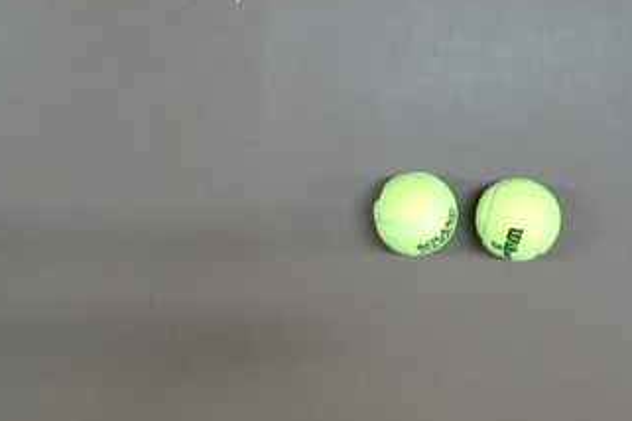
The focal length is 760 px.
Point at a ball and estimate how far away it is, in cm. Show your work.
Location: (414, 213)
Edge pixels: (375, 213), (457, 213)
Size in the image = 457 − 375 = 82 px
True size ≈ 6.4 cm
Depth = focal length × true size / size in the image = 760 × 6.4 / 82 = 59.3 cm
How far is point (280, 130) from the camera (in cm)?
64.0
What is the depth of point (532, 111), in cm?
63.9
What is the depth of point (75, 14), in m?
0.628
